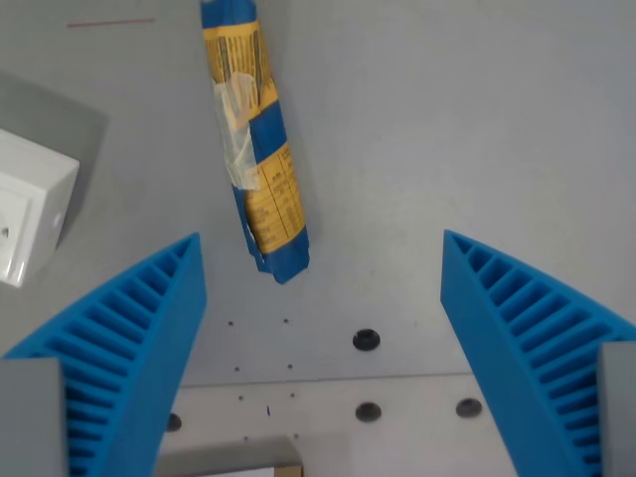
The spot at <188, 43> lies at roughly 31.4 centimeters from the camera.
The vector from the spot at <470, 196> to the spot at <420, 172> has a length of 3.4 centimeters.
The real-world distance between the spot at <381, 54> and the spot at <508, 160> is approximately 9.5 centimeters.
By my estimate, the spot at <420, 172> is 34.6 centimeters from the camera.
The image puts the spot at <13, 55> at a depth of 31.6 centimeters.
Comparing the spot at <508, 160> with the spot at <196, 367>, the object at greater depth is the spot at <196, 367>.
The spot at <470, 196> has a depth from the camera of 35.3 centimeters.
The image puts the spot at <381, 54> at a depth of 31.7 centimeters.
